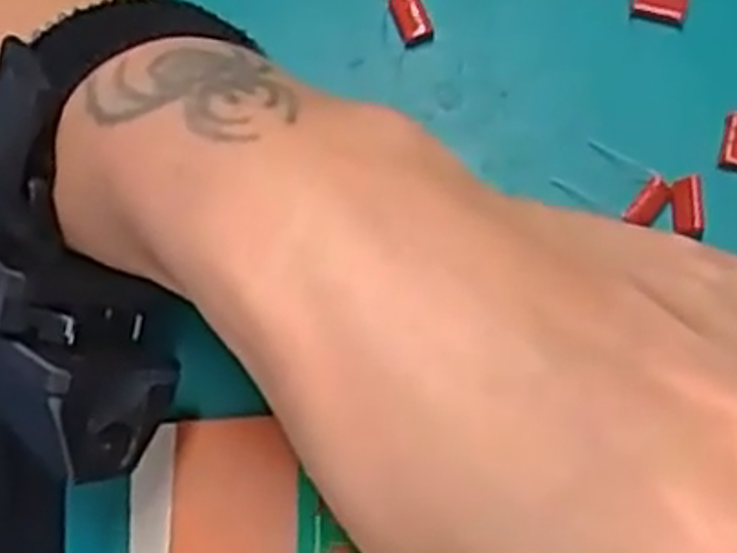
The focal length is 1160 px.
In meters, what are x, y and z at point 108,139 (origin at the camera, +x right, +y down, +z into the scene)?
(-0.051, -0.027, 0.229)

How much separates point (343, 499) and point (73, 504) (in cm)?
11.8

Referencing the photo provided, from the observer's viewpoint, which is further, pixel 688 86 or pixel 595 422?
pixel 688 86

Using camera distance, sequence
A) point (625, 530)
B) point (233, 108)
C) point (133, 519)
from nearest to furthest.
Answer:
1. point (625, 530)
2. point (233, 108)
3. point (133, 519)

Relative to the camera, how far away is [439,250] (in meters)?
0.199

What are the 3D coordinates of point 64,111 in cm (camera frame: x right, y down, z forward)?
(-6.2, -3.4, 23.9)

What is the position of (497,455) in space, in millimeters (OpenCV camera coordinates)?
(21, 29, 193)

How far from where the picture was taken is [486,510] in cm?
19.5

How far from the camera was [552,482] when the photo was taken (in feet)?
0.631

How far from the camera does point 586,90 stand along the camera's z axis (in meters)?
0.324

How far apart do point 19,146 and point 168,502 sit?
0.103m

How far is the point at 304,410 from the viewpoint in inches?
8.02

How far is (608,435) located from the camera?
194 mm

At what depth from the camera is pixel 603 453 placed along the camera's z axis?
0.193 m

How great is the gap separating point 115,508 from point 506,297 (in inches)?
5.77

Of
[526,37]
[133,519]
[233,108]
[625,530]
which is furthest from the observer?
[526,37]

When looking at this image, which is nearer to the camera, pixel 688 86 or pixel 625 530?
pixel 625 530

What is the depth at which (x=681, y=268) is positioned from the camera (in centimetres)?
22.2

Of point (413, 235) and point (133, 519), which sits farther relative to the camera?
point (133, 519)

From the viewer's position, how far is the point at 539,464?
19.2 cm

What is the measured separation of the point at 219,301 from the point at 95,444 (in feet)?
0.224

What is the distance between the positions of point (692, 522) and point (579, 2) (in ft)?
0.595
